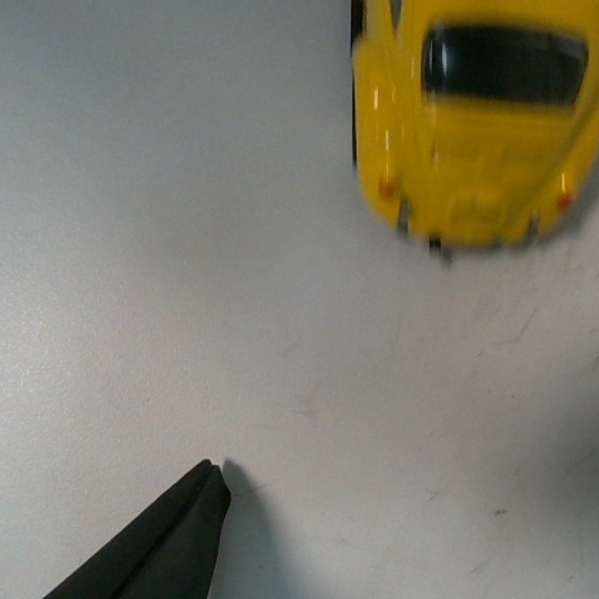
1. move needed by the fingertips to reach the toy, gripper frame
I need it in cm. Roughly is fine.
1 centimetre to the right / 6 centimetres up / 1 centimetre forward.
